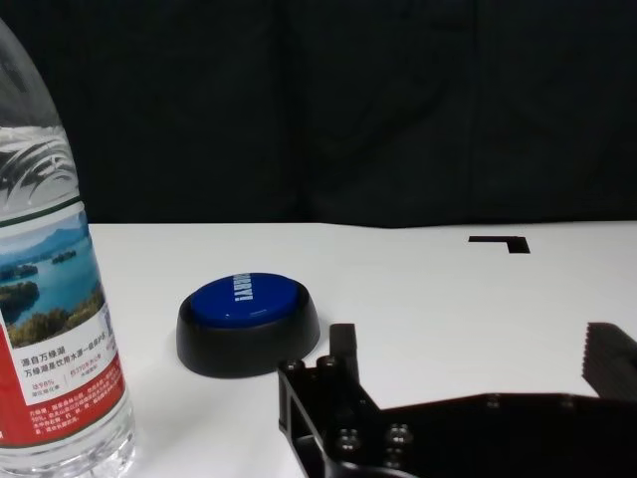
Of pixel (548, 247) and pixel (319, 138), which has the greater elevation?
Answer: Pixel (319, 138).
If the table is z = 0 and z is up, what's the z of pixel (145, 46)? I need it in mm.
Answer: 177 millimetres.
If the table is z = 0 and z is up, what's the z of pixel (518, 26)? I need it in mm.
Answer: 171 millimetres.
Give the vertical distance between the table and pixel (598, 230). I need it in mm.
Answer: 0 millimetres.
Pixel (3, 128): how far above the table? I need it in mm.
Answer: 155 millimetres.
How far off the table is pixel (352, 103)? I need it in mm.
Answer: 117 millimetres.
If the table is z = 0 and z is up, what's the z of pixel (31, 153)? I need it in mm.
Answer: 145 millimetres.
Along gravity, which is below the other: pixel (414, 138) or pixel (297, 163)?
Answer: Pixel (297, 163).
